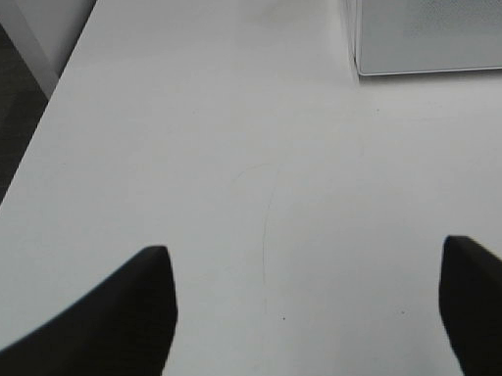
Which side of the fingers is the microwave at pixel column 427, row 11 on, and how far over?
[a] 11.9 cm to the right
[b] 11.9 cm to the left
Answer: a
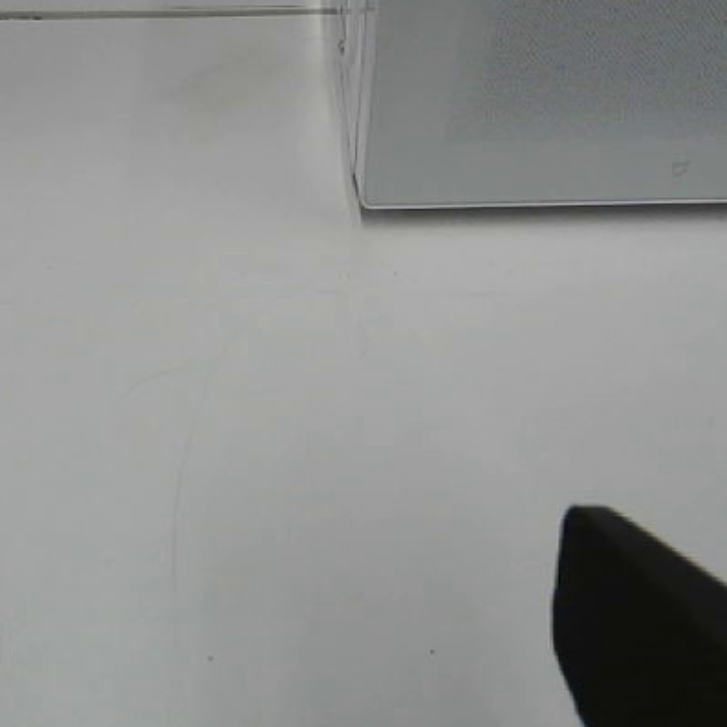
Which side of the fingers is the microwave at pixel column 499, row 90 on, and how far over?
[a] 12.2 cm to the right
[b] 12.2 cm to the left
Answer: a
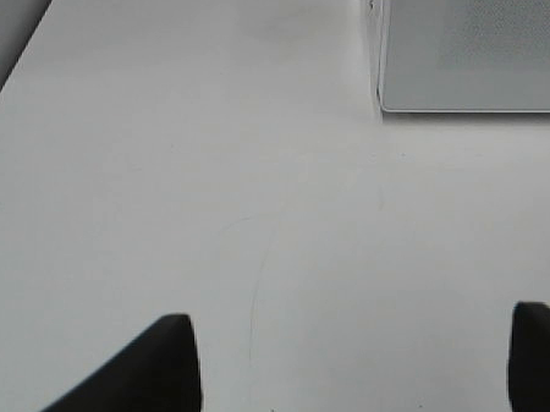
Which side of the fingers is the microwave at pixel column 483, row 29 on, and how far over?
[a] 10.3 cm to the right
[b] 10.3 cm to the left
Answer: a
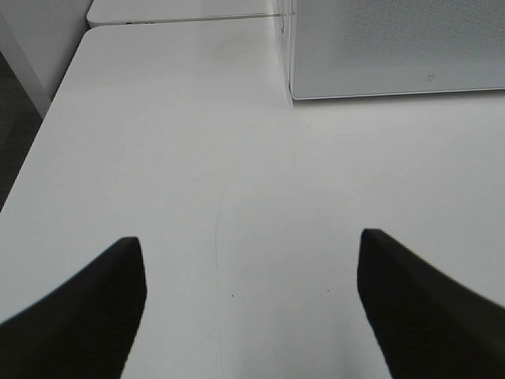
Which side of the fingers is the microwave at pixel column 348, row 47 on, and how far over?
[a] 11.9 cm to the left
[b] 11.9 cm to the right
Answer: b
